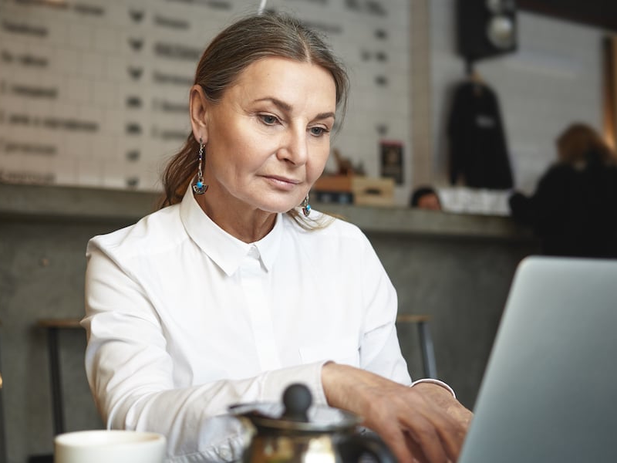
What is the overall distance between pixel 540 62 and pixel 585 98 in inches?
23.2

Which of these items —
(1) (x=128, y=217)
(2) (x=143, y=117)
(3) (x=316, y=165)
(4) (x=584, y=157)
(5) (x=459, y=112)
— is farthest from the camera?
(5) (x=459, y=112)

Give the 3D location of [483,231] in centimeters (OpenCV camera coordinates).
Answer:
(80, 0, 372)

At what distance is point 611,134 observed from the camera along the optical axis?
721 centimetres

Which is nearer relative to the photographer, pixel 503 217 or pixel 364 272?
pixel 364 272

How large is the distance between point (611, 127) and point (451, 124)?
78.0 inches

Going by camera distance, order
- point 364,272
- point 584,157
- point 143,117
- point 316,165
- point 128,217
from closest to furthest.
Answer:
point 316,165 < point 364,272 < point 128,217 < point 584,157 < point 143,117

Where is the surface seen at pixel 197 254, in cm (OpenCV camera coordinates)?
(-18, 4, 128)

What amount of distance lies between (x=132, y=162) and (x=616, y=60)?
179 inches

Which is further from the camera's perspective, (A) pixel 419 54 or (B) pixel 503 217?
(A) pixel 419 54

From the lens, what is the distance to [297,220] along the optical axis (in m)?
1.44

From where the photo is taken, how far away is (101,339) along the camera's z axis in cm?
110

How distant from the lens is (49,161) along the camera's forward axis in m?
4.80

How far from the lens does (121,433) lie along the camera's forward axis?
0.72 meters

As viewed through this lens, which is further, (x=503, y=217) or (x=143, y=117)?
(x=143, y=117)

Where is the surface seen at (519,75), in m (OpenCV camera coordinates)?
(1.74, -1.29, 6.70)

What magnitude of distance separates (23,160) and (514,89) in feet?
13.0

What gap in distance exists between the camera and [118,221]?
9.82 ft

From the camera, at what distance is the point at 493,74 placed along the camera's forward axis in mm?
6557

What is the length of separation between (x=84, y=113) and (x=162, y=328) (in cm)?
399

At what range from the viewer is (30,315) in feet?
9.65

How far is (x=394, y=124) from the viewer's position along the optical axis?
243 inches

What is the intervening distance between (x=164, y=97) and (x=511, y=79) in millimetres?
2985
